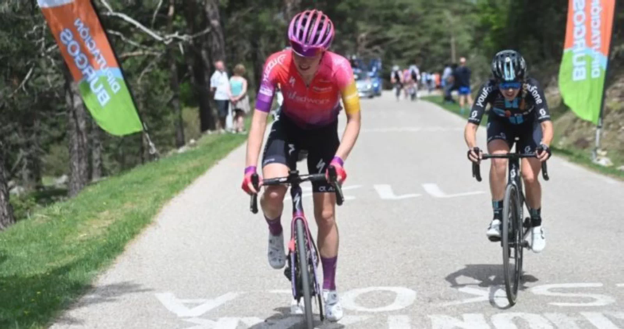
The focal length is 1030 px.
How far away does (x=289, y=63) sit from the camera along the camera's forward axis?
21.5 feet

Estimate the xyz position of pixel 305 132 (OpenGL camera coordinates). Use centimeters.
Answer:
(-4, 21, -677)

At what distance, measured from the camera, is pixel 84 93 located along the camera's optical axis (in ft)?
59.5

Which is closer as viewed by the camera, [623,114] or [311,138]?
[311,138]

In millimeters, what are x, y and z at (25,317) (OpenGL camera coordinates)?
(-1945, -1041, -7012)

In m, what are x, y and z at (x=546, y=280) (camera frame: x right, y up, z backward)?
(1.85, -0.92, -8.15)

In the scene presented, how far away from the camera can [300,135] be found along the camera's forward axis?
22.2ft

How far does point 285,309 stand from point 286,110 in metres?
1.51

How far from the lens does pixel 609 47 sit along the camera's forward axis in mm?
17703

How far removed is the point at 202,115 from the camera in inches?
1705

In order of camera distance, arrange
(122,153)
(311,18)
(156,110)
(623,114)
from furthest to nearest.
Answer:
(122,153) > (156,110) > (623,114) > (311,18)

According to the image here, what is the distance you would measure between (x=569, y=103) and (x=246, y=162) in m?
12.7

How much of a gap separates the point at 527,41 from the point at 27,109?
18.3m

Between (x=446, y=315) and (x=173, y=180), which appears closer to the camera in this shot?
(x=446, y=315)

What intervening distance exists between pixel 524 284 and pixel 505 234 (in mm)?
877

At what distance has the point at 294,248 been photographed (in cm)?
646

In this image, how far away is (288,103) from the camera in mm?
6672

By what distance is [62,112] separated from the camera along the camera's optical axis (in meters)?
38.4

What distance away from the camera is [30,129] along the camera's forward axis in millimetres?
44344

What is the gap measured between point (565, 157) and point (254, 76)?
42726mm

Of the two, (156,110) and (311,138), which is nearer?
(311,138)

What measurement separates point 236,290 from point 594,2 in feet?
37.6

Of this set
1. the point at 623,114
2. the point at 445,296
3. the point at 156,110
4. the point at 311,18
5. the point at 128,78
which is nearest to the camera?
the point at 311,18
